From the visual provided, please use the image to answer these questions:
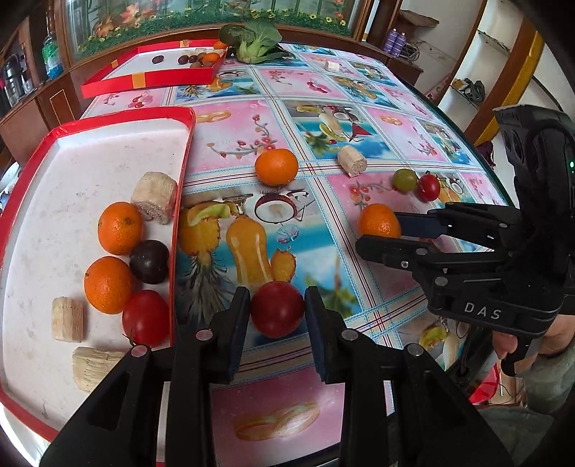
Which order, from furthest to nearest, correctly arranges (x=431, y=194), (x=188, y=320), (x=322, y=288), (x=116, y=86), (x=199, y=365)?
1. (x=116, y=86)
2. (x=431, y=194)
3. (x=322, y=288)
4. (x=188, y=320)
5. (x=199, y=365)

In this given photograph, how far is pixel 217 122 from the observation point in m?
0.225

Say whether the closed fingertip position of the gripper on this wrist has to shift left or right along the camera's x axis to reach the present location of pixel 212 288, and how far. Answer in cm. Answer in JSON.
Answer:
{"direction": "left", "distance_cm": 4.1}

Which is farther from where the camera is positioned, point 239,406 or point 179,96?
point 179,96

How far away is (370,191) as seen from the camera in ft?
0.667

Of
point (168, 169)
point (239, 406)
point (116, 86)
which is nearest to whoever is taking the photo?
point (239, 406)

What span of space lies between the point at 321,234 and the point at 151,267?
12.4 cm

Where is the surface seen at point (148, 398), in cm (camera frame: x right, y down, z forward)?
(-4.0, 5.1, 4.6)

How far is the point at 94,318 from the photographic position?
0.338 feet

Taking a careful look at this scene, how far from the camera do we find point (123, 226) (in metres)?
0.112

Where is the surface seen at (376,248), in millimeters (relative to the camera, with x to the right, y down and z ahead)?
(64, 8, 132)

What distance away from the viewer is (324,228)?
17.3cm

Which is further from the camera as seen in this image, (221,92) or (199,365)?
(221,92)

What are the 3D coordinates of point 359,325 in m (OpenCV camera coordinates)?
(0.057, 0.062, 0.137)

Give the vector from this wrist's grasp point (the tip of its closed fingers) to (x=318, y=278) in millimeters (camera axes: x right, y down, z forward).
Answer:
(30, -4, 21)

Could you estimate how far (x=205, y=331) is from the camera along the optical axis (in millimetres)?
77

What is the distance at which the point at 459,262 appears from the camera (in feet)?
0.277

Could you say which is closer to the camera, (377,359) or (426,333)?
(377,359)

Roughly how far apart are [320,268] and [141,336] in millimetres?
124

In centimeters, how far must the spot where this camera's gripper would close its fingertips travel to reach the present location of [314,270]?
3.8

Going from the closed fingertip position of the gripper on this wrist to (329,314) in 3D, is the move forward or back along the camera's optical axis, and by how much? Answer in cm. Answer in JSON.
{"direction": "back", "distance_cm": 3.9}

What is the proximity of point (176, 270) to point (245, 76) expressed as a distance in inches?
13.40

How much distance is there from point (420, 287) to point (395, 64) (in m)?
1.667

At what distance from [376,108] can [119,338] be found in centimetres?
45.1

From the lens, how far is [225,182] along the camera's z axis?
0.182m

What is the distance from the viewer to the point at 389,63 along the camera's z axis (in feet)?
3.345

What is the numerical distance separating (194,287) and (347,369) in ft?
0.352
